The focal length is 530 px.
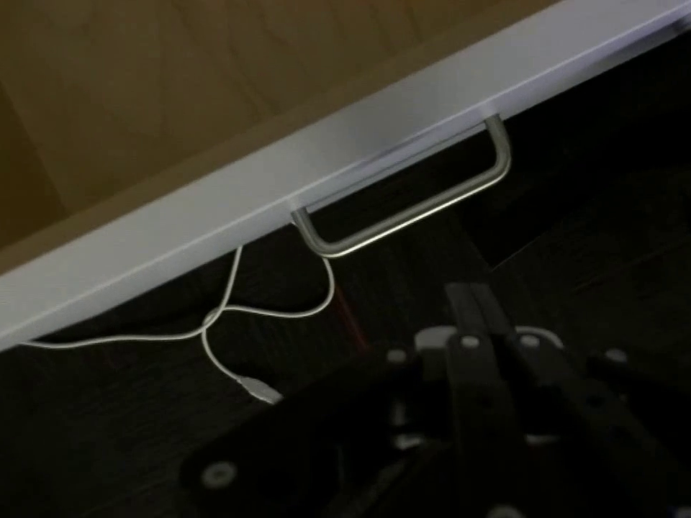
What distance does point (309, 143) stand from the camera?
179 mm

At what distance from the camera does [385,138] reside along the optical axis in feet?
0.58

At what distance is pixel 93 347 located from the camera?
1067 mm

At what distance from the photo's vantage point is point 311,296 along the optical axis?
101.3 cm

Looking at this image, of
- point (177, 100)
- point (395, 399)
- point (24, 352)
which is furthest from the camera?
point (24, 352)

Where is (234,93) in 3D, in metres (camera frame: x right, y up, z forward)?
(-0.058, 0.087, 0.283)

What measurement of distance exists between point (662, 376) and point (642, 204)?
97.6 cm

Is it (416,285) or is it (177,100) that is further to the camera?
(416,285)

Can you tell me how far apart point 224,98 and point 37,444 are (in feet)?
3.60

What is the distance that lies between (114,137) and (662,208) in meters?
0.97

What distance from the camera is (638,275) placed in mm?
967

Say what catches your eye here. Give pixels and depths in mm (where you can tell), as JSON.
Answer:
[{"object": "metal handle", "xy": [412, 216], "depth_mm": 254}, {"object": "white cable", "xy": [211, 316]}]

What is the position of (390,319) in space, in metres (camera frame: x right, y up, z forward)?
(0.086, -0.114, 0.999)

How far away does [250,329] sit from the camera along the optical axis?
1024 millimetres

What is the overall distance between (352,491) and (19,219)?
22.5cm

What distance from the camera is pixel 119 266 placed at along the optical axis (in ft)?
0.61

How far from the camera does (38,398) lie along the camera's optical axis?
3.588 ft

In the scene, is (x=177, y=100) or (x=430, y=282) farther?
(x=430, y=282)
